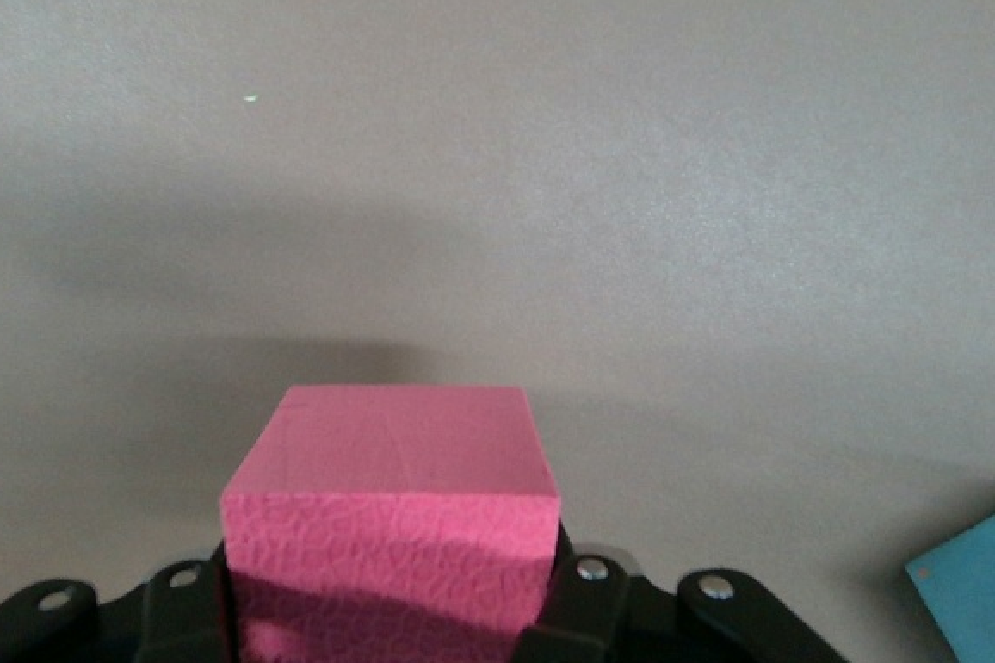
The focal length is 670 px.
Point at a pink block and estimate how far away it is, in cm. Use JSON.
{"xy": [393, 512], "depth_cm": 11.0}
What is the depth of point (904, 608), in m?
0.24
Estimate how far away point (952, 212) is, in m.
0.23
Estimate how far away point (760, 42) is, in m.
0.22
